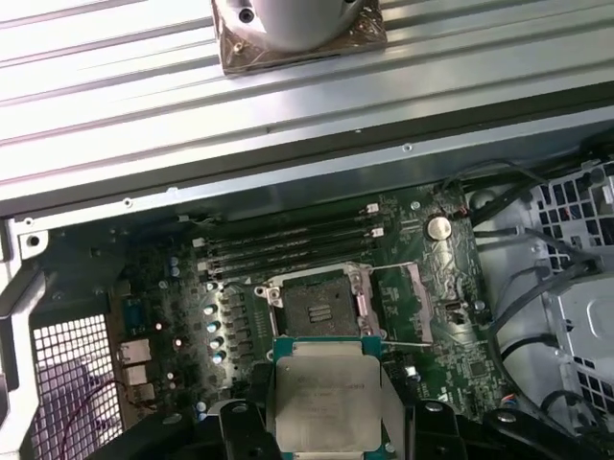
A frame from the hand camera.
- Less than 79 cm from the camera: is that where the board at x=453, y=356 is? (Y/N)
= Y.
- How far off is point x=130, y=170 from whoever took this picture? (in centimeters) Just the number.
= 36.3
- Please give distance of the board at x=453, y=356 from point x=253, y=234. (in centimeters) Just the number.
= 19.9
- am i right that point x=242, y=342 is further from camera than point x=220, y=189
(Y/N)
= Y.
- Tell me the distance from the viewpoint to point x=148, y=256. (in centimeters) Just the number.
= 33.2
